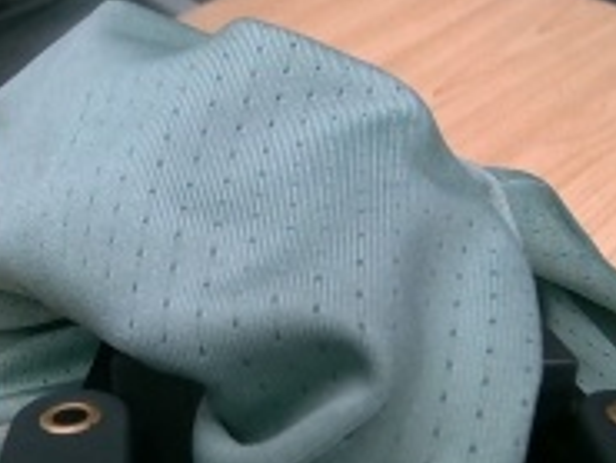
<question>Looking at this photo, what's the depth of the point at 521,394 in centimeters? No need to be exact.</question>
<answer>Around 7 centimetres.</answer>
<question>Let me check the distance from the point at 484,424 to the cloth at 254,248. I need it in centimeters. No need to be exact.</question>
<answer>roughly 3 centimetres</answer>
<question>Estimate how far from the lens the point at 334,61 is. I need it in centimeters. No need to be exact.</question>
<answer>Looks like 9 centimetres.</answer>
